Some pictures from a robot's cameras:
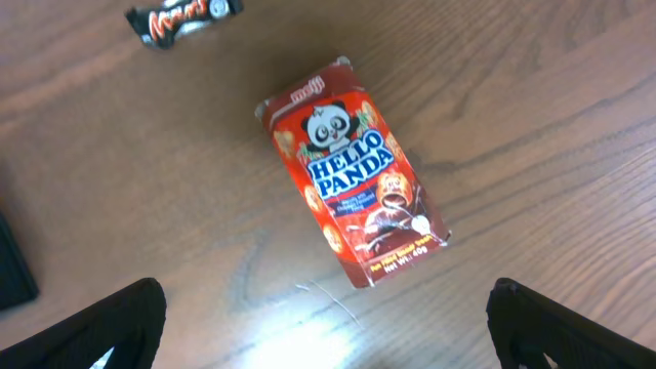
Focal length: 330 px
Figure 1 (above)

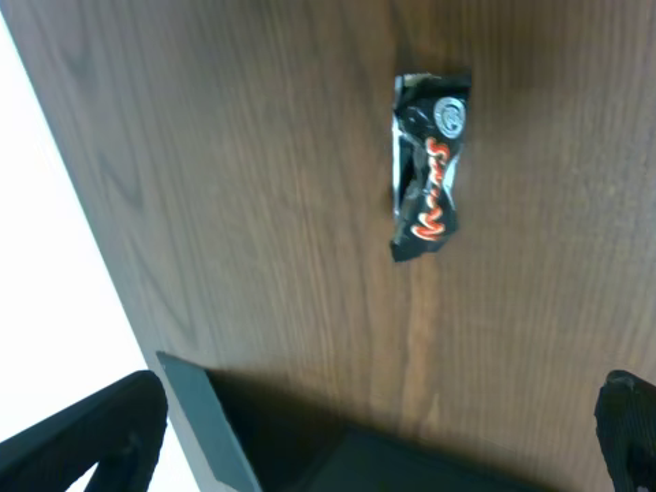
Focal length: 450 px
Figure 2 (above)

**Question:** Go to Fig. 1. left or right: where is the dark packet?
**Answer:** left

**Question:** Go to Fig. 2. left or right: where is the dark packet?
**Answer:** right

